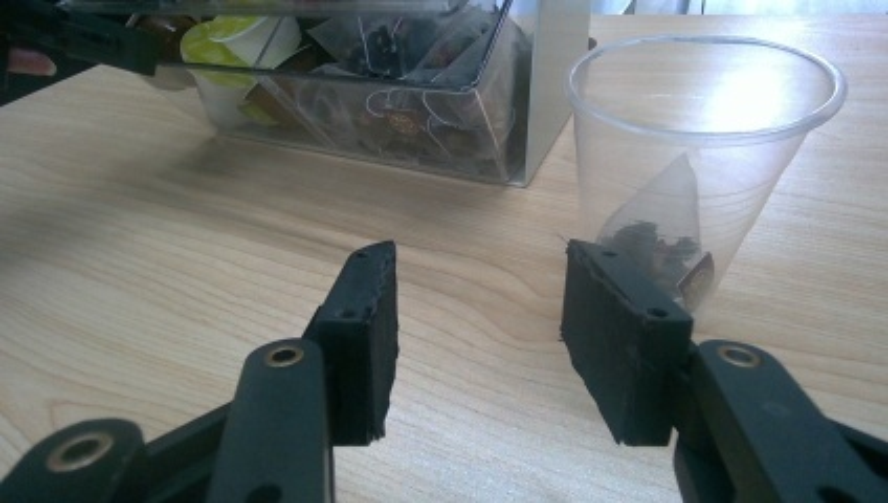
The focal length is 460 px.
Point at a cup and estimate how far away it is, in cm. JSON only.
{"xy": [698, 107], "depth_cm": 15.7}
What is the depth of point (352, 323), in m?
0.072
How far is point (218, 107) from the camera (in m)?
0.313
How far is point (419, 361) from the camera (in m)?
0.182
